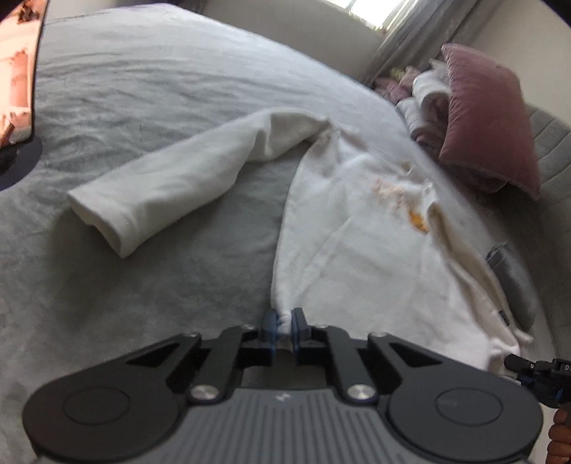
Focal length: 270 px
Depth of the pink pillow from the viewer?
0.575 m.
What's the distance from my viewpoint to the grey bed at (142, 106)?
0.250 m.
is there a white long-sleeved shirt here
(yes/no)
Yes.
